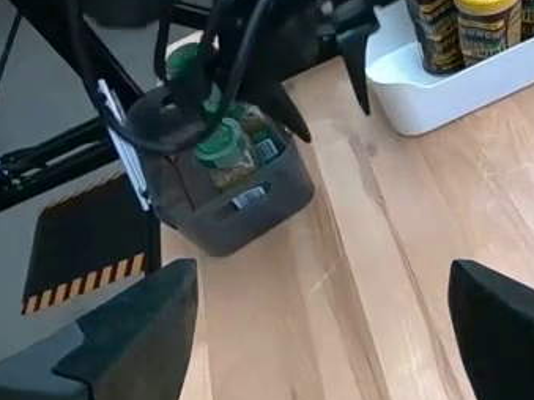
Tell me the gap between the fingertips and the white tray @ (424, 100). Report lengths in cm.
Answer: 36.7
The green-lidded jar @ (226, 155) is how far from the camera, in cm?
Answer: 42.6
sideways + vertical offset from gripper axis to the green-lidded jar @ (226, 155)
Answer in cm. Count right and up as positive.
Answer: [-5.1, -6.8]
